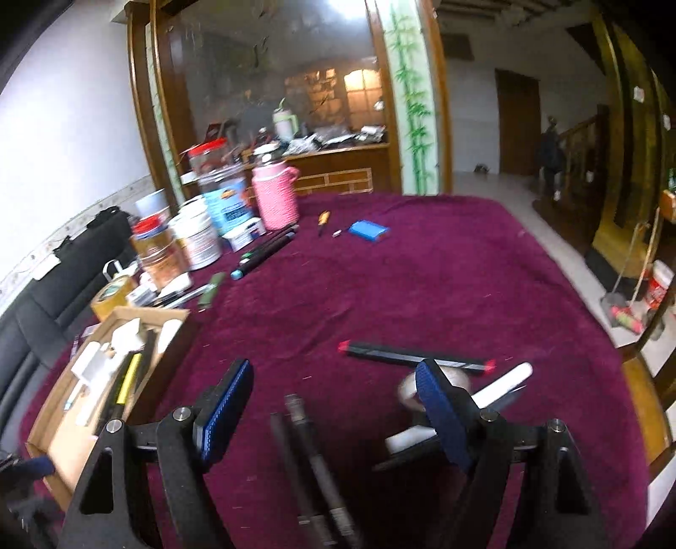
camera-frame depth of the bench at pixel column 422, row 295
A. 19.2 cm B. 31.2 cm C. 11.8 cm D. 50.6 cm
B
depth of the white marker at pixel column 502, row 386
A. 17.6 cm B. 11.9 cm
A
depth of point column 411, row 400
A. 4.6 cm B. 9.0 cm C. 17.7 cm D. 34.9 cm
C
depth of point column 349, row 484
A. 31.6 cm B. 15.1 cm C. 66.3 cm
B
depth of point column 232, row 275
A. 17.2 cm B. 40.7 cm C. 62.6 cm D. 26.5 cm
B
